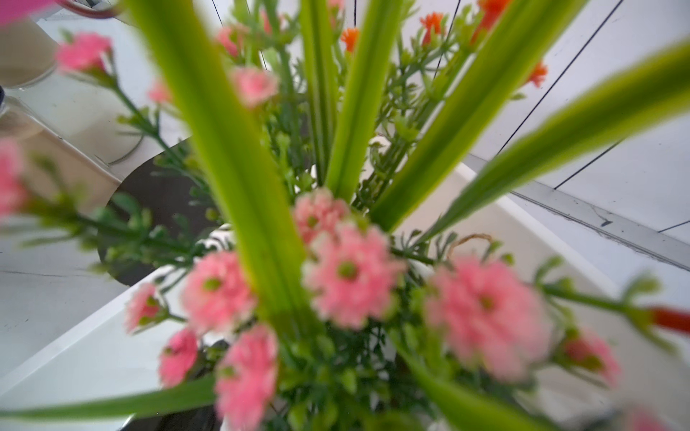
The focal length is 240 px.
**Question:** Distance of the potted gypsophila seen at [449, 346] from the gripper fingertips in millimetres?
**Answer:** 53 mm

